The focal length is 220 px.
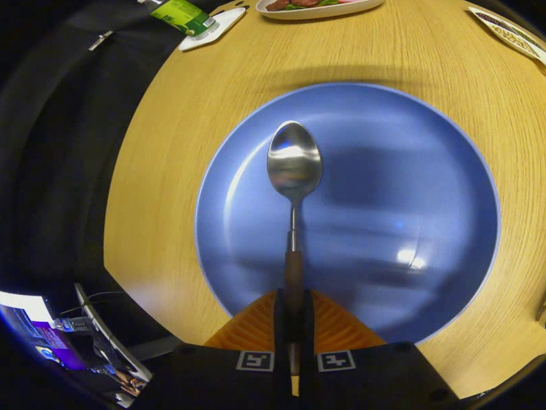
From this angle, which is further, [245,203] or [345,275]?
[245,203]

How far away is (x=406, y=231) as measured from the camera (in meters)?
0.12

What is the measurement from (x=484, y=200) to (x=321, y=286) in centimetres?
12.2

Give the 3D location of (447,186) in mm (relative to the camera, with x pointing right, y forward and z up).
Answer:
(105, 105, 13)

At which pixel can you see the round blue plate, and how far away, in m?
[434, 178], 0.110 m

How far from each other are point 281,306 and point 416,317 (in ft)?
0.28

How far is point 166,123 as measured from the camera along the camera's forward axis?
25.9cm

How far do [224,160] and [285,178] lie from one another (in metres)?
0.05

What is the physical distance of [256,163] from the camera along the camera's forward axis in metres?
0.17

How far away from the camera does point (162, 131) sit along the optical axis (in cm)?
26.1

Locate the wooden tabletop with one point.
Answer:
[434,41]

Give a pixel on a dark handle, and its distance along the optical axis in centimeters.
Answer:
(294, 270), 13.3 centimeters

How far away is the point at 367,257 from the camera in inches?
5.04

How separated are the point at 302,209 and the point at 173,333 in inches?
9.90

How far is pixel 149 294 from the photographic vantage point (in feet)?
0.80

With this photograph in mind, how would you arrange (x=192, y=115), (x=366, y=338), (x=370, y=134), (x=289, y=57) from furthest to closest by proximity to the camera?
(x=192, y=115) → (x=289, y=57) → (x=370, y=134) → (x=366, y=338)

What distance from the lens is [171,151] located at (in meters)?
0.24

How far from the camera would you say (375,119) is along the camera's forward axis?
0.426 feet

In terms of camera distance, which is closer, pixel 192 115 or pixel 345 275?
pixel 345 275

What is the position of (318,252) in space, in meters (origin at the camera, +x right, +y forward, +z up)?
(0.030, 0.143, -0.036)
